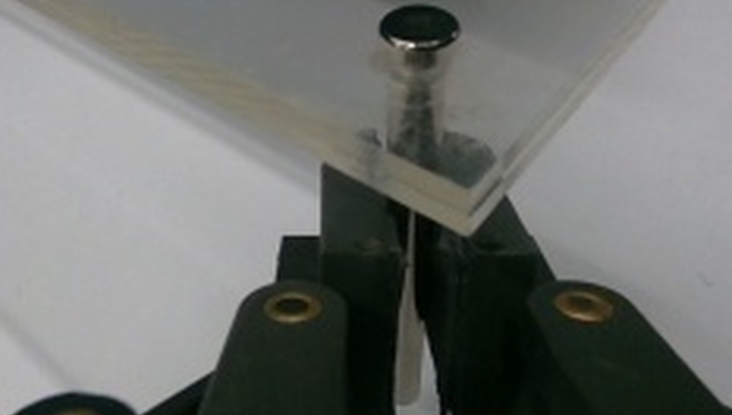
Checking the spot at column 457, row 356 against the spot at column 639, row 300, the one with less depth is the spot at column 457, row 356.
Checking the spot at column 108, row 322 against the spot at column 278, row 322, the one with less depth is the spot at column 278, row 322.
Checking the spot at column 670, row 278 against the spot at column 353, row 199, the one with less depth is the spot at column 353, row 199.
